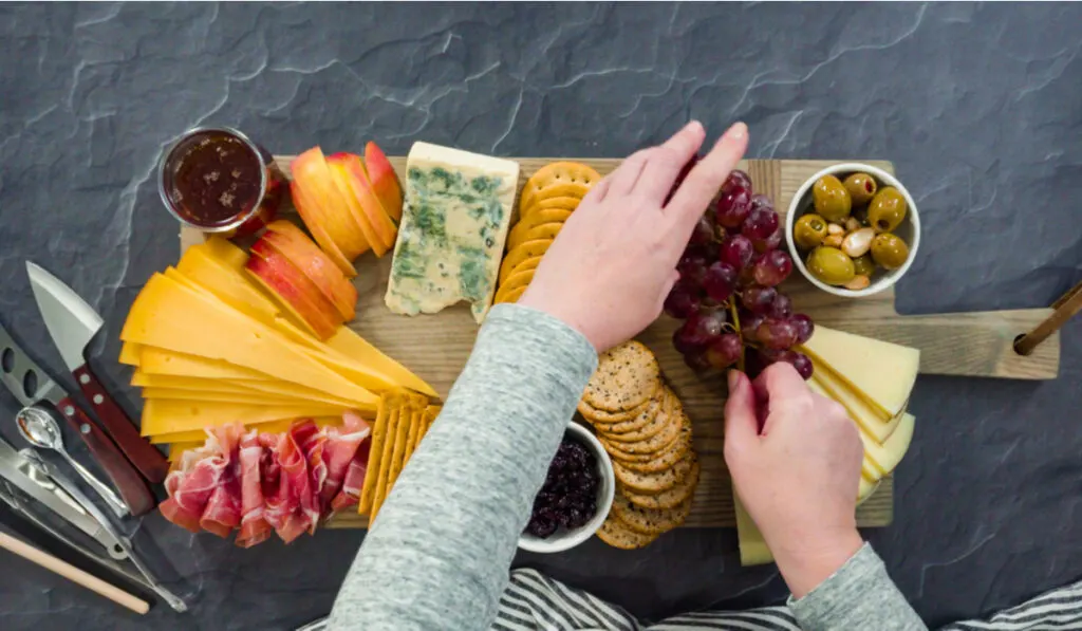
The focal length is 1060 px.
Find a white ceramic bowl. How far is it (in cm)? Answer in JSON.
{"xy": [901, 230], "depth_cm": 71.4}
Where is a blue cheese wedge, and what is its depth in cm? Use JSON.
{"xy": [451, 229], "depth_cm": 73.7}
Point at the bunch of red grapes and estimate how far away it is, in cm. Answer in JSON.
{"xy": [737, 286], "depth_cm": 70.4}
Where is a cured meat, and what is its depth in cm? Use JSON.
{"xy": [267, 481], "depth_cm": 72.7}
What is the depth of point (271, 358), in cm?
72.4
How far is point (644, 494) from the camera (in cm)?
72.5
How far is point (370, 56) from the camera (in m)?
0.843
